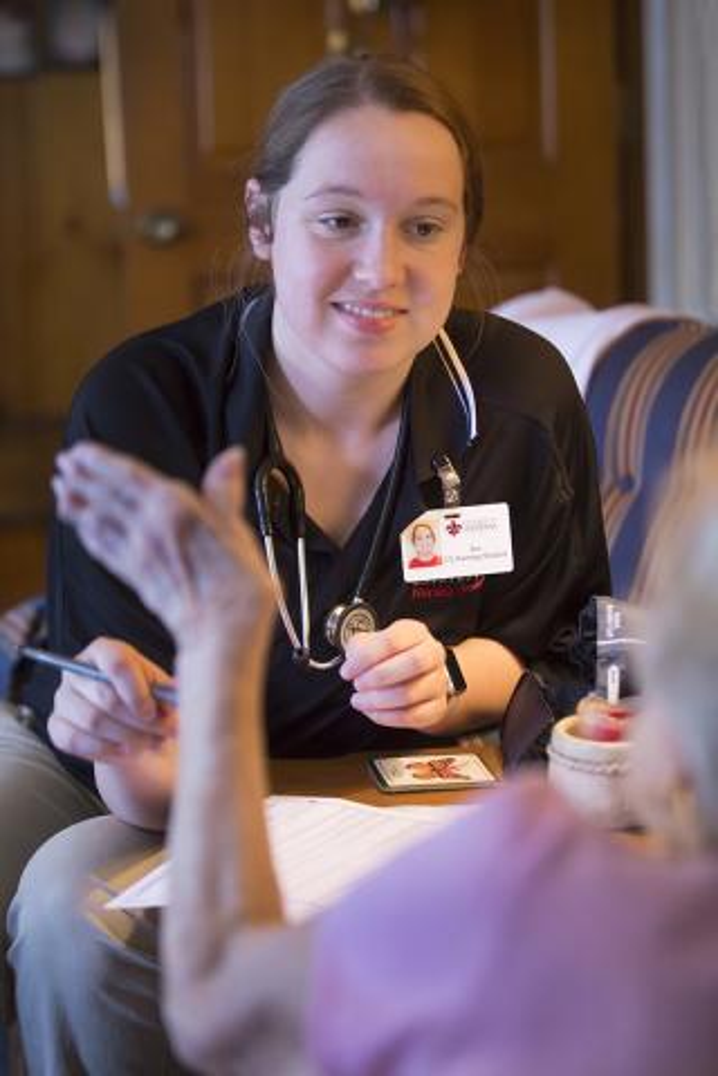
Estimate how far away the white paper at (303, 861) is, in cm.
152.4
